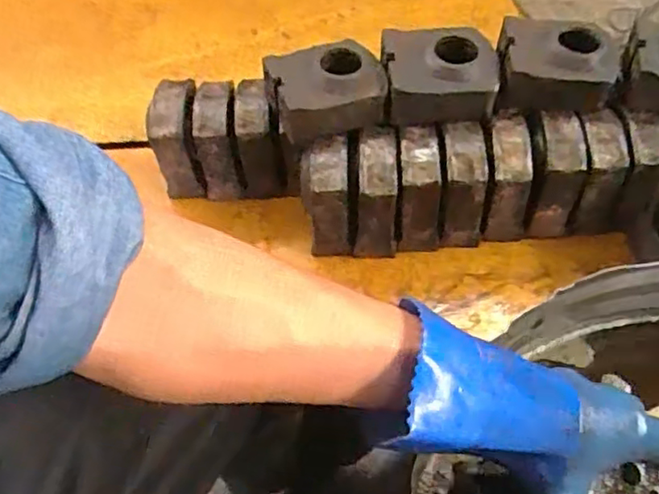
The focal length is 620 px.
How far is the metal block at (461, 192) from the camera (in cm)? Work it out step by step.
Edges: (465, 123), (465, 247)
True size: about 21.7 cm
Size in pixels = 247 - 123 = 124 px
Distance = focal length * true size / size in pixels = 620 * 21.7 / 124 = 108.5 cm
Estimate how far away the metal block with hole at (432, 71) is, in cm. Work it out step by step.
Edges: (383, 68), (499, 68)
True size: about 19.8 cm
Size in pixels = 499 - 383 = 116 px
Distance = focal length * true size / size in pixels = 620 * 19.8 / 116 = 105.8 cm
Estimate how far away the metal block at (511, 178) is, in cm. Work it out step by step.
Edges: (513, 115), (506, 242)
True size: about 22.2 cm
Size in pixels = sqrt((513 - 506)^2 + (242 - 115)^2) = 127 px
Distance = focal length * true size / size in pixels = 620 * 22.2 / 127 = 108.4 cm
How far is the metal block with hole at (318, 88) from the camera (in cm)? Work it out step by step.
Edges: (276, 109), (387, 79)
True size: about 19.3 cm
Size in pixels = sqrt((387 - 276)^2 + (109 - 79)^2) = 115 px
Distance = focal length * true size / size in pixels = 620 * 19.3 / 115 = 104.1 cm
